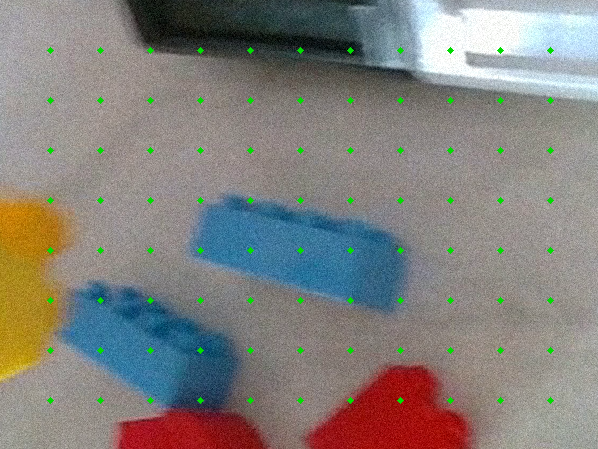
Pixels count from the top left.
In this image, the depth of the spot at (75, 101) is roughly 37.5 cm.
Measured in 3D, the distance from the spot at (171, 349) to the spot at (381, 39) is 12.0 cm.
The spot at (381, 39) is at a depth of 24.7 cm.
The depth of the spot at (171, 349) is 27.6 cm.
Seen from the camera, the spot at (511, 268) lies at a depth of 25.4 cm.
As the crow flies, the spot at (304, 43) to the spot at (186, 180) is 8.5 cm.
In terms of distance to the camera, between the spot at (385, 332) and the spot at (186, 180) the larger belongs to the spot at (186, 180).
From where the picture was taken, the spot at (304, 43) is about 27.0 cm away.
